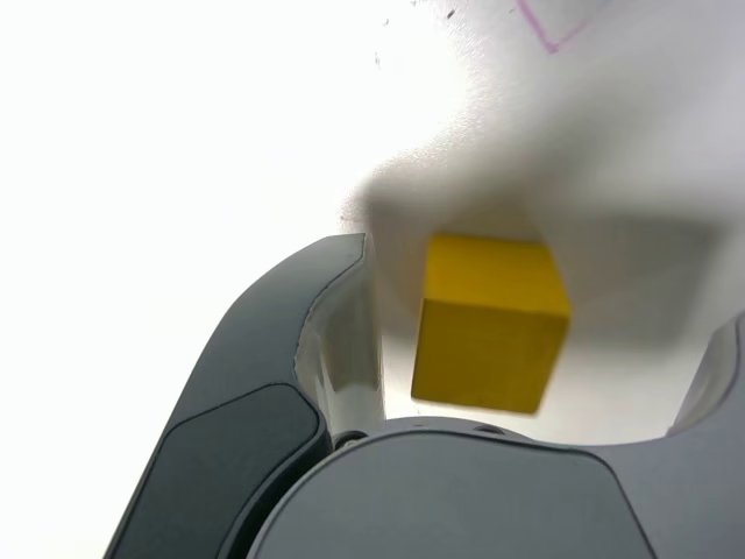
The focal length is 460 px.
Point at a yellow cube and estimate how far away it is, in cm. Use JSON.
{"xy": [490, 322], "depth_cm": 12.5}
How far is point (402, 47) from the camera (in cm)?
12.7
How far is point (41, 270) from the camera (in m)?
0.191
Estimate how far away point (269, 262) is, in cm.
17.3
